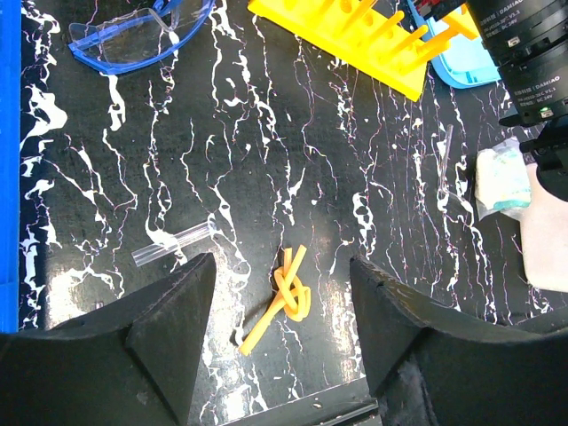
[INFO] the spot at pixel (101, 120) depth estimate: 299mm.
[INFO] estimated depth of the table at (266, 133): 360mm.
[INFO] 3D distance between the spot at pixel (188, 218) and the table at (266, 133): 120mm.
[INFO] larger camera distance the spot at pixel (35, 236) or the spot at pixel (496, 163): The spot at pixel (496, 163).
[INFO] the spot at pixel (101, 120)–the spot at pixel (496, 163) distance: 477mm.
